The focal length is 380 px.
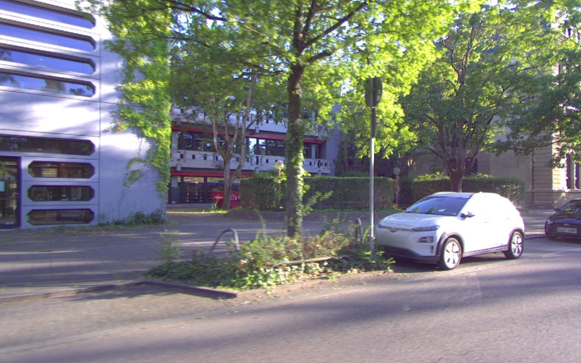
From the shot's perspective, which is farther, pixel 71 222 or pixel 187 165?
pixel 187 165

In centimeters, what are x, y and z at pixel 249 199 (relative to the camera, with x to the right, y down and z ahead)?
(-230, 98, 2151)

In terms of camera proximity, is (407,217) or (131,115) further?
(131,115)

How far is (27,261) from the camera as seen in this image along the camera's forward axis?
7.98m

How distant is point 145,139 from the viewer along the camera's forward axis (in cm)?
1425

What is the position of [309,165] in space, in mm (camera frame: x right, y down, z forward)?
(2263, -1808, 45012)

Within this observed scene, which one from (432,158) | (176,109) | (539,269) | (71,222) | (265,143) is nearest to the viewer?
(539,269)

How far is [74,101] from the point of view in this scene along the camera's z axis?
13.0m

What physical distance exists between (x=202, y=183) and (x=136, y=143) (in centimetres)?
2526

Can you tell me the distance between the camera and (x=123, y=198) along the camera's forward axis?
13798 mm

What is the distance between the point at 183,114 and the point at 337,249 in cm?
3221

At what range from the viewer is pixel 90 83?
43.8 ft

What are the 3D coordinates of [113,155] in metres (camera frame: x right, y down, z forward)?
(-6.26, -0.90, 13.63)

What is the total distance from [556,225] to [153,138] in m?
14.6

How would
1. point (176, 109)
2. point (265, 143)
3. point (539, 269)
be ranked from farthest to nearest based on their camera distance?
point (265, 143) → point (176, 109) → point (539, 269)

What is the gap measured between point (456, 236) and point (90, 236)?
9.97m

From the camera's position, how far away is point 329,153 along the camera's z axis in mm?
47915

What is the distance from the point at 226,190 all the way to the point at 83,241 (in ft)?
60.8

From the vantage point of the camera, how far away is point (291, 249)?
6.58 m

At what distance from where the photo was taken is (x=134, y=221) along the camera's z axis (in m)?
13.9

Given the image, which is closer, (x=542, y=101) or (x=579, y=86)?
(x=579, y=86)

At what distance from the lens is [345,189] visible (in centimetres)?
2030

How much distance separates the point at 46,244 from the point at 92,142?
432cm
